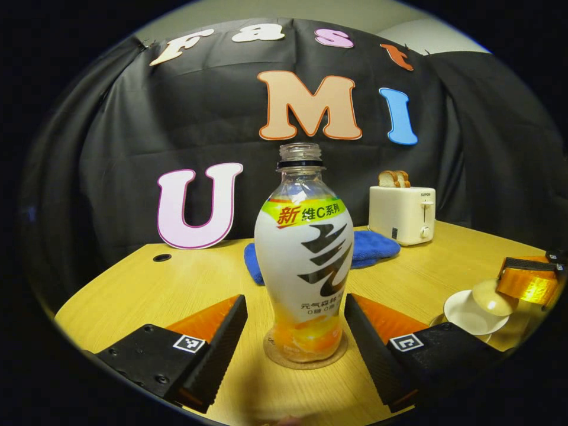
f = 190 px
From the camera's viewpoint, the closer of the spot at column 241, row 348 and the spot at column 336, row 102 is the spot at column 241, row 348.
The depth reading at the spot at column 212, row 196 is 56 cm.
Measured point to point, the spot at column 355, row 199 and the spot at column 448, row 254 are 40 cm apart.
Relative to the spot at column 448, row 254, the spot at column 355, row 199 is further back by 35 cm.
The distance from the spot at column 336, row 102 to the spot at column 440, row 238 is 63 cm.
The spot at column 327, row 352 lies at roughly 11 cm from the camera.
